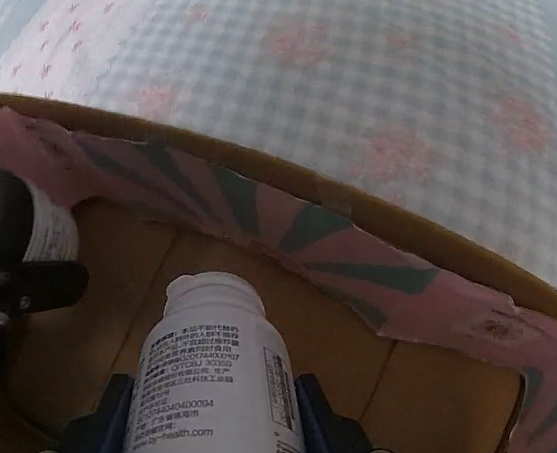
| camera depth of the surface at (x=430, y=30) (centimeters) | 26.6 |
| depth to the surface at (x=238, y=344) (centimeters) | 10.2 |
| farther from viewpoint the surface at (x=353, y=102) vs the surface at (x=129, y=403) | surface at (x=353, y=102) |
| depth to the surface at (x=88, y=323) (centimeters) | 21.9 |
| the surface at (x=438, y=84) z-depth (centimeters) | 24.9 |
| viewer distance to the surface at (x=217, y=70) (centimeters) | 26.1 |
